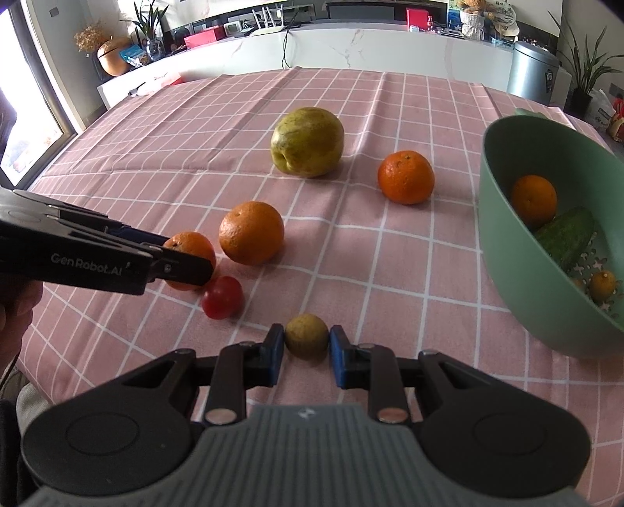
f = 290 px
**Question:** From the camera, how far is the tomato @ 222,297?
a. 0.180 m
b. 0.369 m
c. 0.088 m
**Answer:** a.

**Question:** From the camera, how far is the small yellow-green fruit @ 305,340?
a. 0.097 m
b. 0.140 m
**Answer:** b.

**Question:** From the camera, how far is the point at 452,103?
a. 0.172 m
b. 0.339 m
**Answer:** b.

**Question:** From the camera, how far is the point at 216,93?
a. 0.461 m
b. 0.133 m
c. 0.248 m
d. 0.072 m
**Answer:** a.

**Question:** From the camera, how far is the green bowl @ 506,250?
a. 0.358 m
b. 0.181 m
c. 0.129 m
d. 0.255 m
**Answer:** c.

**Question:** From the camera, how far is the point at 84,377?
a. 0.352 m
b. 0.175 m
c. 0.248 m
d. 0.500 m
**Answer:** b.

